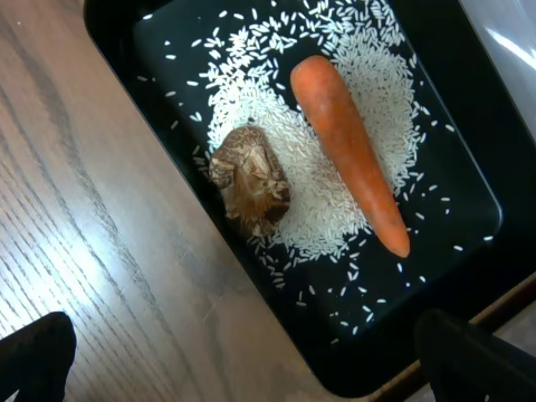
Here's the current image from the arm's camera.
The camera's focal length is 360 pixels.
**Please report the left/right offset of the shallow black tray at x=485, y=166 from the gripper.
A. left: 16.7 centimeters
B. right: 16.7 centimeters**
B.

**In the left-right direction, how far is the smooth tapered orange carrot at x=322, y=93 from the fingers?
A. right: 4.4 centimeters
B. left: 4.4 centimeters**
A.

**Would you say the end effector should go up or down, in its camera view, to point directly at the smooth tapered orange carrot at x=322, y=93?
A. down
B. up**
B.

**Along the gripper's pointing direction, how far is the fingertip plane from the smooth tapered orange carrot at x=322, y=93?
A. 10.1 centimeters
B. 14.5 centimeters
C. 29.8 centimeters
D. 20.8 centimeters**
B.

**would 35 centimeters of forward travel leave the gripper short of the shallow black tray at x=485, y=166
A. No
B. Yes**
A.

